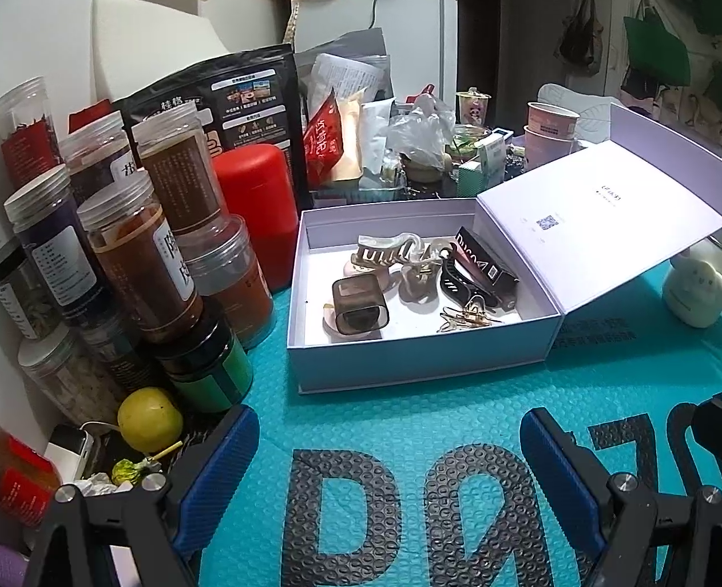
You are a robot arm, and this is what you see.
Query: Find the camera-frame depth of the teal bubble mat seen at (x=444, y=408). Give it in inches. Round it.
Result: 10 inches
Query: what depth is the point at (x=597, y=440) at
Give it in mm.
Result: 219 millimetres
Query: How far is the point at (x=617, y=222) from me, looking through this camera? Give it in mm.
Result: 276 millimetres
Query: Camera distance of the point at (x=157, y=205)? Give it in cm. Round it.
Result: 21 centimetres
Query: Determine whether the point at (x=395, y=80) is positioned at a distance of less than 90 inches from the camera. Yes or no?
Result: Yes
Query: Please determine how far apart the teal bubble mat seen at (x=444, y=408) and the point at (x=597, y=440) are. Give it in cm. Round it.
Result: 14 centimetres
